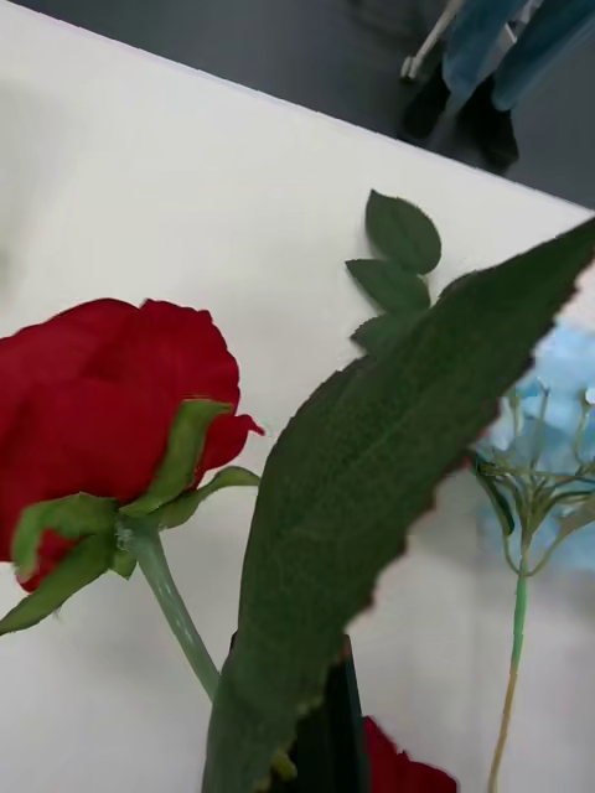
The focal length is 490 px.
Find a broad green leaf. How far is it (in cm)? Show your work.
Position in the image: (408, 236)
Edges: (366, 210), (440, 255)
Apparent size = sqrt((440 - 366)^2 + (255 - 210)^2) = 87 px
True size: about 6.0 cm
Depth = focal length * true size / apparent size = 490 * 6.0 / 87 = 33.8 cm
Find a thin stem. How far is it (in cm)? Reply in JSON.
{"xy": [513, 664], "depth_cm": 25.4}
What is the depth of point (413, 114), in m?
1.457
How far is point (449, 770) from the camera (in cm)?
23.5
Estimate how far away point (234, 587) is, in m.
0.238
